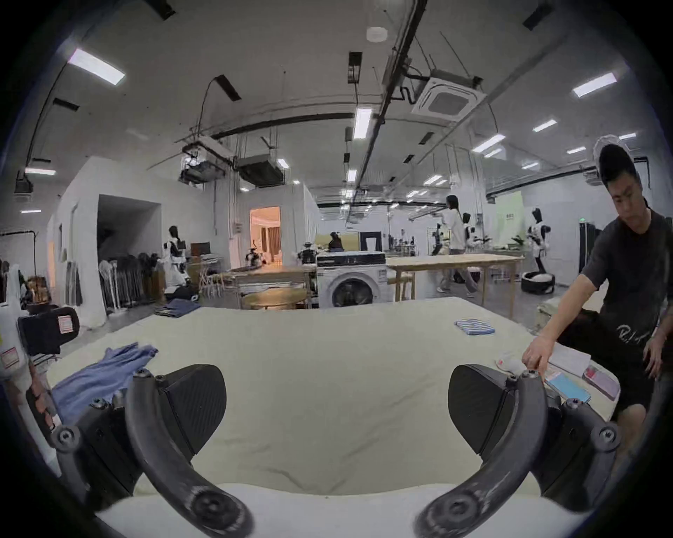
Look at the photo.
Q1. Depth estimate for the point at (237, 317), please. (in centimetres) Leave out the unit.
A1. 100.2

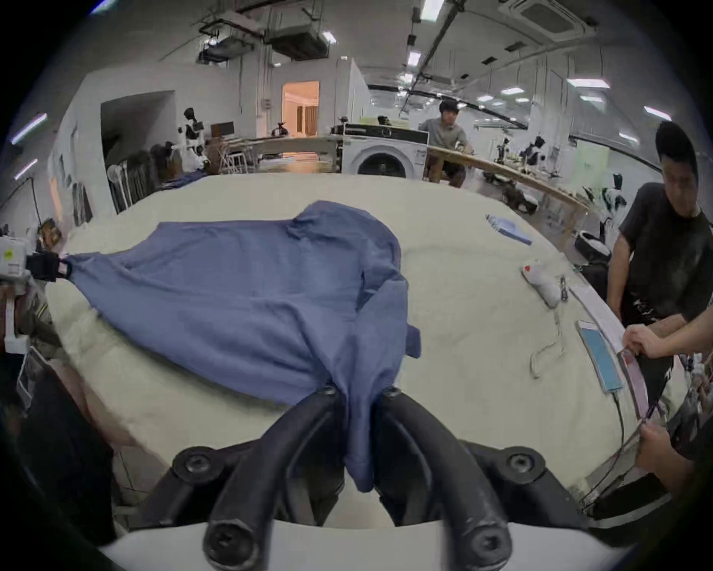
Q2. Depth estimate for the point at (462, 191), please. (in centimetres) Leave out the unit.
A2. 91.4

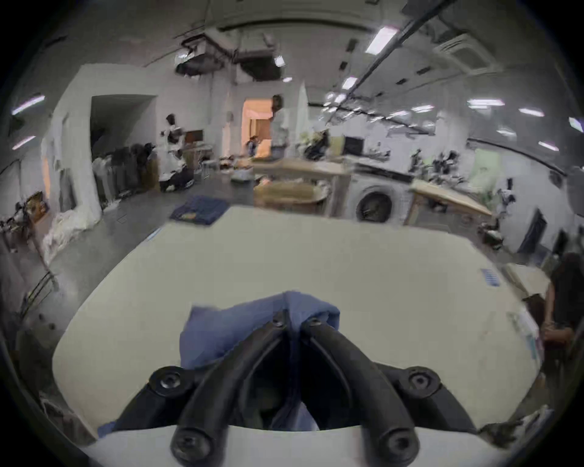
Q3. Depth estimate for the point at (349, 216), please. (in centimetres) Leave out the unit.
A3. 146.6

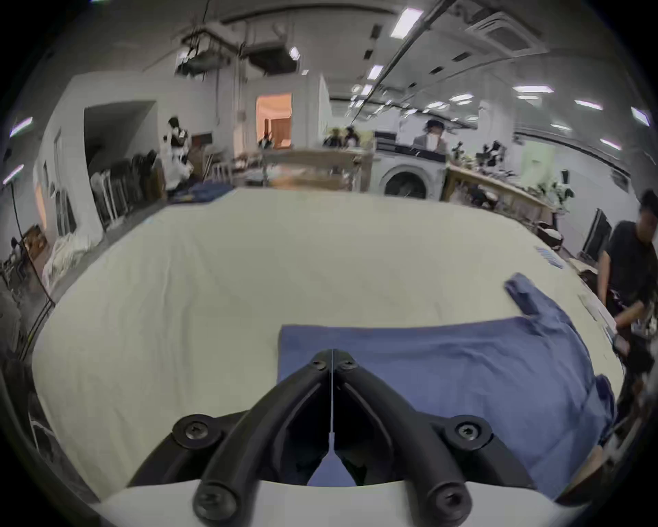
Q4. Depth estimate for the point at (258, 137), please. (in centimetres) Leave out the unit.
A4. 509.5

